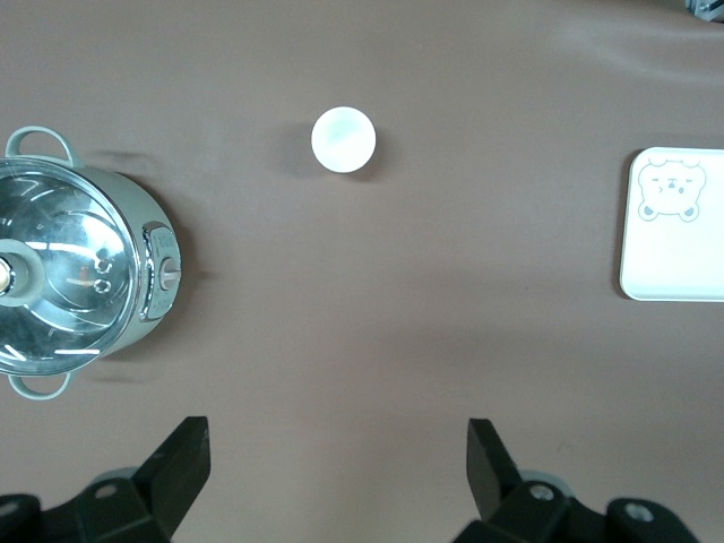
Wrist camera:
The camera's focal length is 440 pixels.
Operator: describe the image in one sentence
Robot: A top-down view of a plain greyish-brown surface with a pale electric pot on the left, a white round object near the top middle, a white rectangular item with a bear outline on the right, and two black gripper fingers at the bottom.
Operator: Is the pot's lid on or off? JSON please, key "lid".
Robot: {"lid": "on"}
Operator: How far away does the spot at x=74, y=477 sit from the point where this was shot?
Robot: Approx. 25.3 inches.
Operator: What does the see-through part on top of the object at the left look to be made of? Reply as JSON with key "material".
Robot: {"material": "clear glass or plastic"}
